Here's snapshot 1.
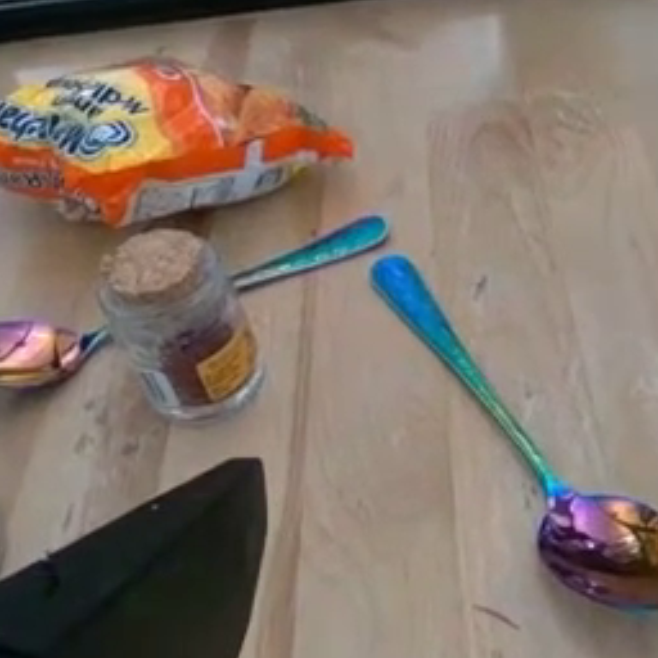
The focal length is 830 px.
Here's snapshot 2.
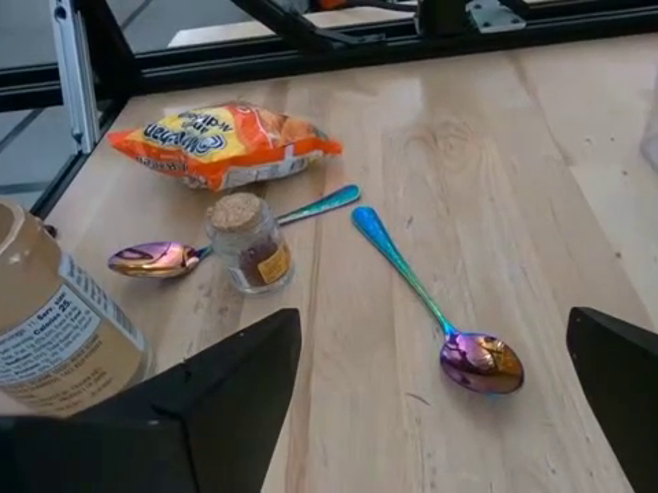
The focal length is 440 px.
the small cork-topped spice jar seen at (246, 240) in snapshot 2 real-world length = 2.5 in
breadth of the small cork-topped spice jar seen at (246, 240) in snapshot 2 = 1.4 in
